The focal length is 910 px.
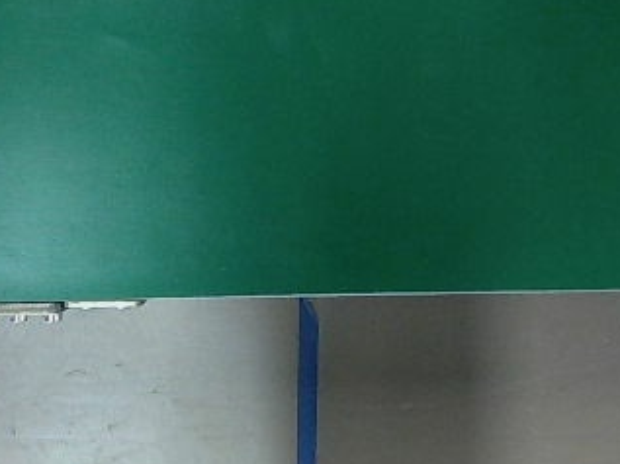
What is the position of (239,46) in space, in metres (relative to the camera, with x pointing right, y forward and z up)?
(-0.029, 0.378, 0.076)

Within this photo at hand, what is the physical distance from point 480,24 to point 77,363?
0.822ft

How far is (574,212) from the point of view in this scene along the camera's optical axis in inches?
15.34

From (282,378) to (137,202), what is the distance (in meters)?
0.132

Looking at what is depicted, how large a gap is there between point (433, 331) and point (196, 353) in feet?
0.396

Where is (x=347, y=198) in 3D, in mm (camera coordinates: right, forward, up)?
(15, 384, 14)

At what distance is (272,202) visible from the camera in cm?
38.3

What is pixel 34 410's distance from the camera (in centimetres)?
45.4

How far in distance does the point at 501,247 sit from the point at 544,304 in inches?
3.48

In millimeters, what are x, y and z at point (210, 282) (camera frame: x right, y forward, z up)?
(-42, 382, -22)

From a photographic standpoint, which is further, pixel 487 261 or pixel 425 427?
pixel 425 427

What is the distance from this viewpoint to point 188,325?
45.5 cm

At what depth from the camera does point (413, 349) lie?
0.461 metres

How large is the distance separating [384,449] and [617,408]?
0.397 feet

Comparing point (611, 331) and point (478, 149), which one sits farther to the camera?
point (611, 331)

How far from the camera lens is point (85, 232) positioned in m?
0.379

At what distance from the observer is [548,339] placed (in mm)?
465

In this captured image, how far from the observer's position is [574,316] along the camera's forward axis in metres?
0.464

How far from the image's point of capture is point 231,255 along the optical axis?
38.3 cm

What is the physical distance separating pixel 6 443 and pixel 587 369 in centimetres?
30.1
